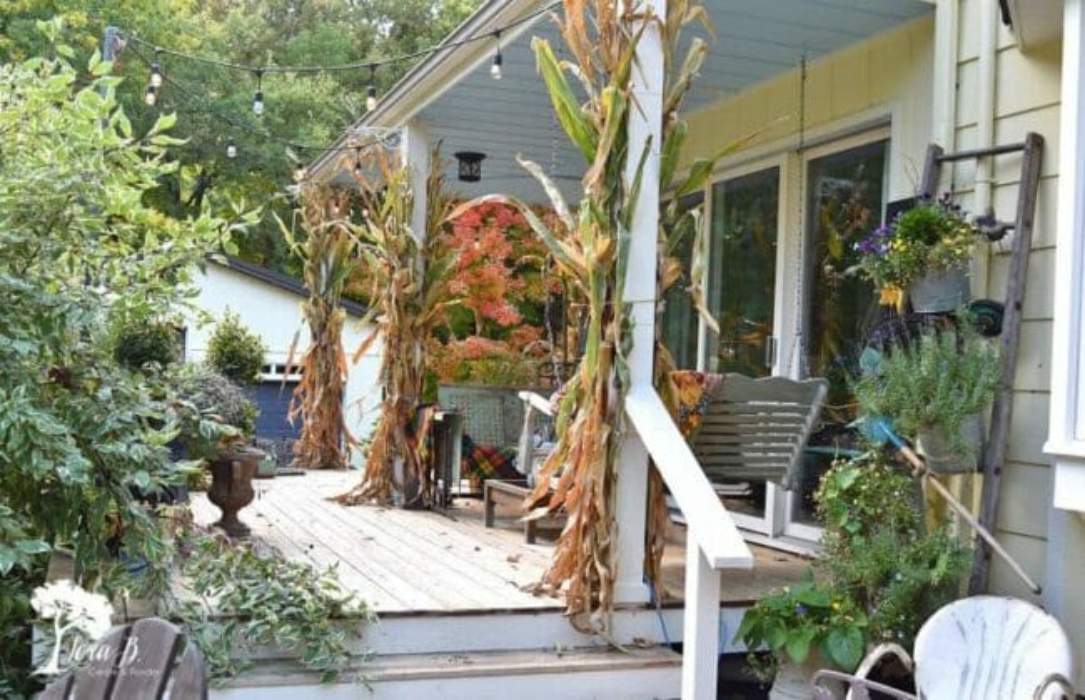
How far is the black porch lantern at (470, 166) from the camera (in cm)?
792.2
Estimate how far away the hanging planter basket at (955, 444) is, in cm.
363.9
